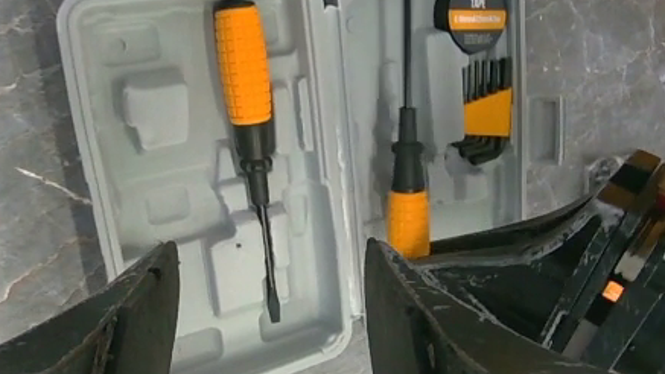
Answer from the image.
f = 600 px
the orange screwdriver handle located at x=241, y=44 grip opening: 0.022 m
